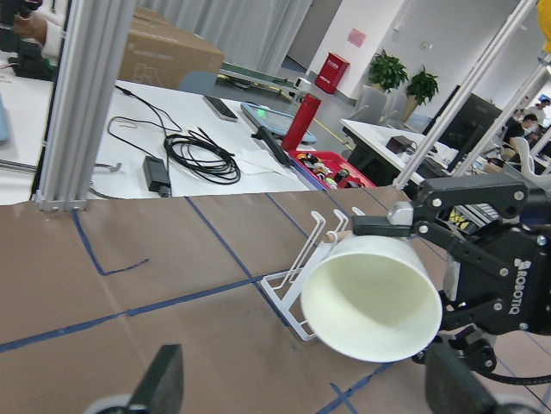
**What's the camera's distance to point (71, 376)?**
about 17.3 inches

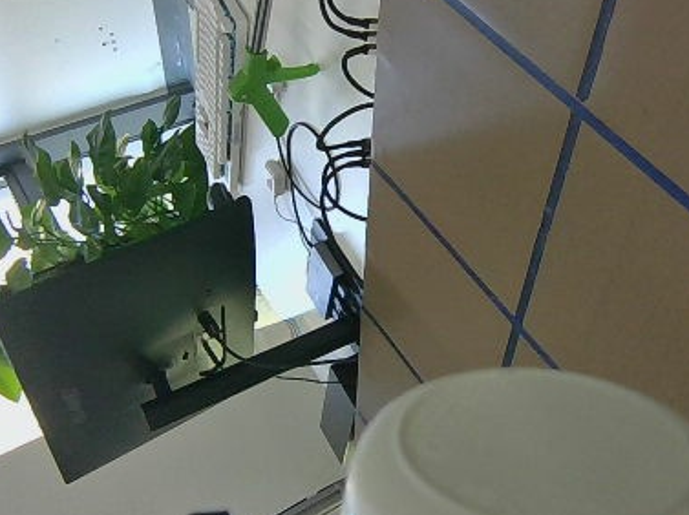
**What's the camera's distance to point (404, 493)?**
about 4.7 inches

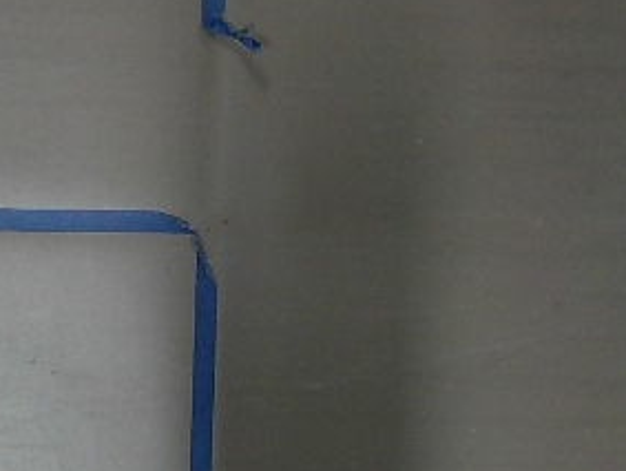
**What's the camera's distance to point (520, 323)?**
about 18.9 inches

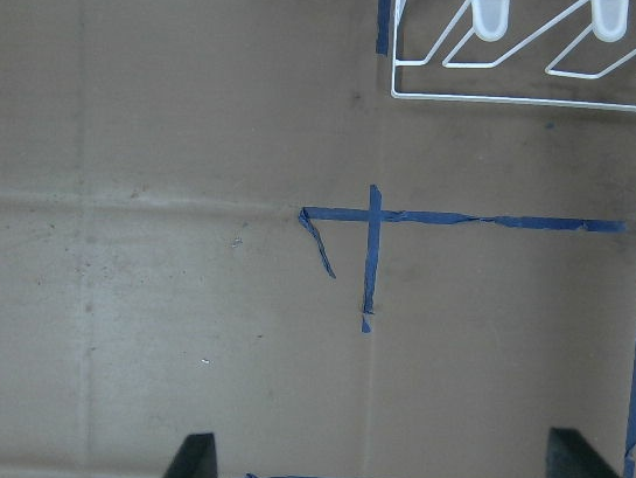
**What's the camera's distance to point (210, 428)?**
about 19.0 inches

